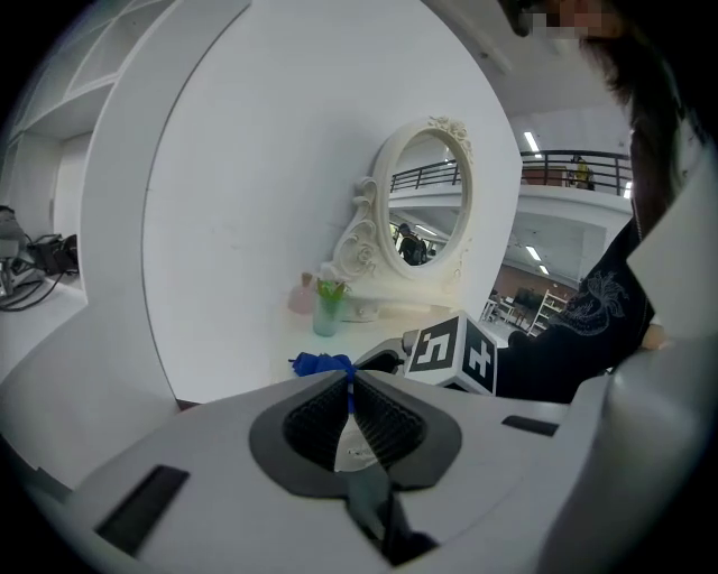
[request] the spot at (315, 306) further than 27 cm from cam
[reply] Yes.
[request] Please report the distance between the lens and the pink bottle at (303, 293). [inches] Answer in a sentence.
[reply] From the lens, the pink bottle at (303, 293) is about 17.7 in away.
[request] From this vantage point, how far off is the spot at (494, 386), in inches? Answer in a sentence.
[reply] The distance between the lens and the spot at (494, 386) is 4.4 in.
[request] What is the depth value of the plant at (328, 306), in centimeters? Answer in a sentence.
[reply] From the lens, the plant at (328, 306) is about 35.5 cm away.
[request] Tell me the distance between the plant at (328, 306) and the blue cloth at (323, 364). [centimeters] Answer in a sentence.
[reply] From the plant at (328, 306) to the blue cloth at (323, 364) it is 13.8 cm.
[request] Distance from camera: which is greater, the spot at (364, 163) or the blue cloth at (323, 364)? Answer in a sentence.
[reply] Comparing the blue cloth at (323, 364) and the spot at (364, 163), the more distant object is the spot at (364, 163).
